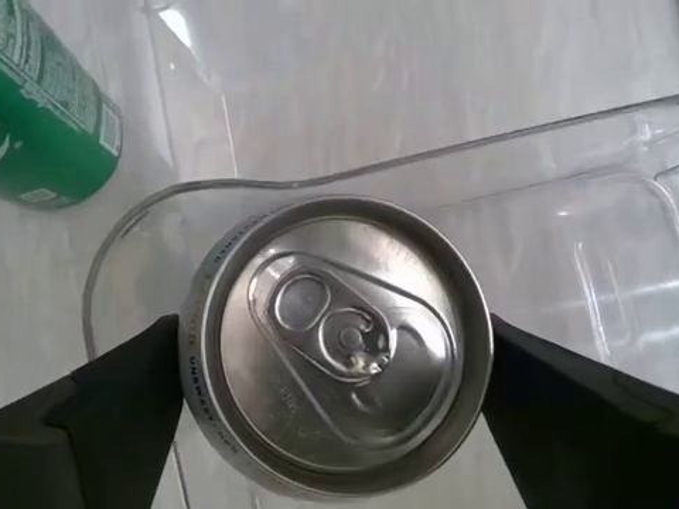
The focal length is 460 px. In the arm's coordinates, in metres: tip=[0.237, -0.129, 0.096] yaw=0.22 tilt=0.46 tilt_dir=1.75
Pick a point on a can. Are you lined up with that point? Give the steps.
Can: pixel (338, 340)
Where the gripper would land: (334, 334)
Error right in the image ≈ -0.001 m
Error up in the image ≈ 0.000 m
Image right, in the arm's axes = (cos(yaw), sin(yaw)) = (cos(0.22), sin(0.22)) = (0.976, 0.218)
Image up, in the arm's axes = (-sin(yaw), cos(yaw)) = (-0.218, 0.976)
Move = error right × image right + error up × image up = -0.001 × (0.976, 0.218) + 0.000 × (-0.218, 0.976) = (-0.001, 0.000) m
Target = tip + move = (0.237, -0.129) + (-0.001, 0.000) = (0.236, -0.129) m
Distance to move = √((-0.001)² + 0.000²) = 0.001 m
Lined up (within 0.02 m)? 0.001 < 0.02, so yes
